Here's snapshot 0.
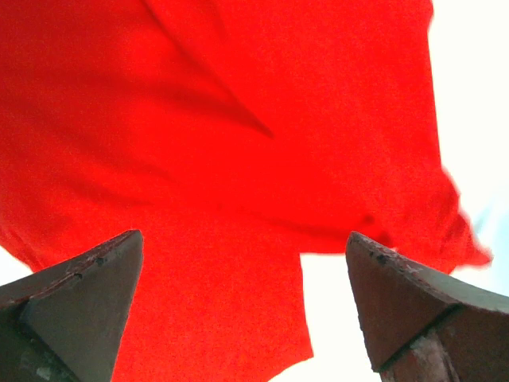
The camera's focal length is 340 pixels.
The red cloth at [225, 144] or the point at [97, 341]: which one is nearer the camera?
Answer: the point at [97, 341]
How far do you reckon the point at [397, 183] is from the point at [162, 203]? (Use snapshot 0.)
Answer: 7.6 inches
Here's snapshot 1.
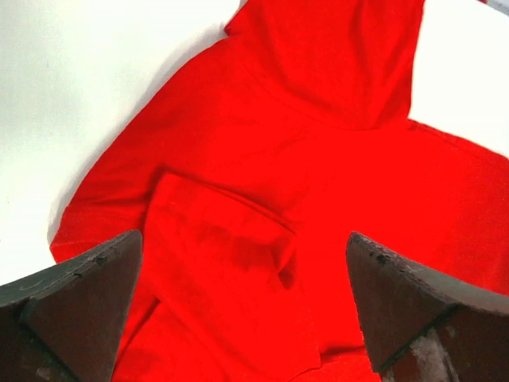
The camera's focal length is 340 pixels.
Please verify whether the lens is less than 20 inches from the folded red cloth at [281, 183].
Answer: yes
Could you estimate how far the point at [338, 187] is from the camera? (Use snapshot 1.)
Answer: 12.0 inches
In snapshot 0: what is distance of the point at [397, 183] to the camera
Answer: 11.5 inches
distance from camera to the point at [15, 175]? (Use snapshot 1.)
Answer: 7.8 inches
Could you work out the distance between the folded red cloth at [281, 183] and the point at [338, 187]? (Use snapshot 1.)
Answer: 2.4 inches
